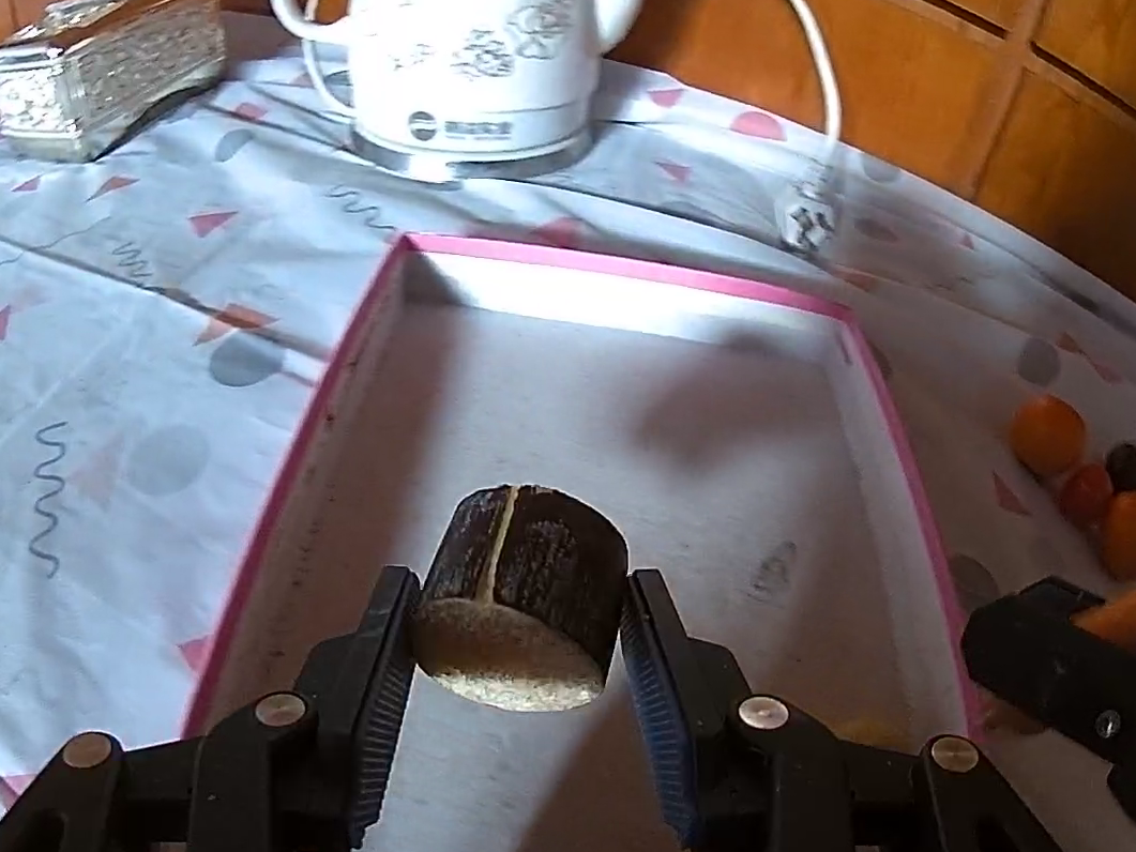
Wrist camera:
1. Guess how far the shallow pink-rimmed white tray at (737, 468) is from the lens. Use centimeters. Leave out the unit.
21.5
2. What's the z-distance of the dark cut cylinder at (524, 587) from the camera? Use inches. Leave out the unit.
3.8
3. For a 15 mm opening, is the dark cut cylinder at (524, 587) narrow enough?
No.
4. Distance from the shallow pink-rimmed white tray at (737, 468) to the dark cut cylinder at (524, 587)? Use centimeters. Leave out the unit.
13.9
